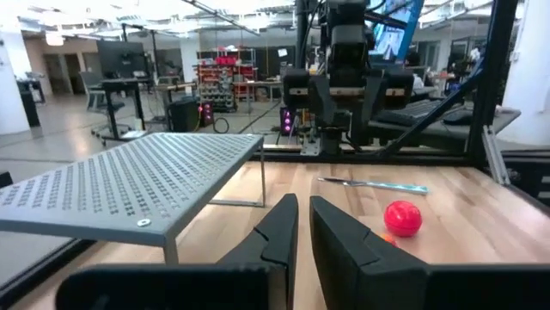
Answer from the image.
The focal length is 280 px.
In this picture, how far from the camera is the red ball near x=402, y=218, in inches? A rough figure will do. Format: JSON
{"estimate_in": 14}
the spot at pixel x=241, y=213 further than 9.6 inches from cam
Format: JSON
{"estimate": true}
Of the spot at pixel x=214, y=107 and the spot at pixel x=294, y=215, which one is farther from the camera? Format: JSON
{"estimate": "spot at pixel x=214, y=107"}
